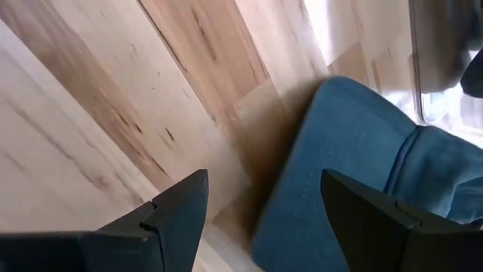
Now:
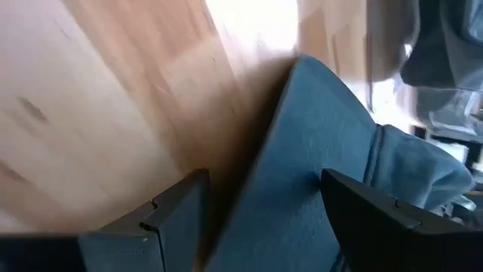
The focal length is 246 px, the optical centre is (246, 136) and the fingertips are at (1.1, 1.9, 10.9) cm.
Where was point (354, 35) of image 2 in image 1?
[396, 56]
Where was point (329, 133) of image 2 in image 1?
[350, 141]
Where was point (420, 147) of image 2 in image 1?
[457, 150]
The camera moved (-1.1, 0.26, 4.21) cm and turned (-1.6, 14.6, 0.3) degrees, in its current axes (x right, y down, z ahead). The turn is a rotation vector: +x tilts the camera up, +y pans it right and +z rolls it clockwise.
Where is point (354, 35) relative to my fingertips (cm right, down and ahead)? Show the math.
In image 1: (396, 56)
Lens distortion: small
Without the rotation = (396, 56) rotated by (1.6, -14.6, -0.3) degrees = (321, 57)
Shift in x = 321 - 354 = -33 px
Pixels from centre = 321 - 246 = 75 px
Depth = (focal length × move right - pixels from centre × move ahead) / shift = (246 × (-1.1) - 75 × 4.21) / (-33) = (-270.6 - 315.75) / (-33) = -586.35 / (-33) = 17.8 cm
Right of the camera = (x - centre x) × depth / focal length = (354 - 246) × 17.8 / 246 = 7.8 cm
Down from the camera = (y - centre y) × depth / focal length = (35 - 136) × 17.8 / 246 = -7.3 cm
From the fingertips = (right, down, depth) - fingertips = (7.8, -7.3, 17.8) - (1.1, 1.9, 10.9) = (6.7, -9.2, 6.9) cm
Would the fingertips close on that exact spot? no
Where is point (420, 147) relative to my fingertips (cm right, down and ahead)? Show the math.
In image 1: (457, 150)
Lens distortion: small
Without the rotation = (457, 150) rotated by (1.6, -14.6, -0.3) degrees = (366, 141)
Shift in x = 366 - 420 = -54 px
Pixels from centre = 366 - 246 = 120 px
Depth = (focal length × move right - pixels from centre × move ahead) / shift = (246 × (-1.1) - 120 × 4.21) / (-54) = (-270.6 - 505.2) / (-54) = -775.8 / (-54) = 14.4 cm
Right of the camera = (x - centre x) × depth / focal length = (420 - 246) × 14.4 / 246 = 10.2 cm
Down from the camera = (y - centre y) × depth / focal length = (147 - 136) × 14.4 / 246 = 0.6 cm
From the fingertips = (right, down, depth) - fingertips = (10.2, 0.6, 14.4) - (1.1, 1.9, 10.9) = (9.1, -1.3, 3.5) cm
Would the fingertips close on that exact spot? no
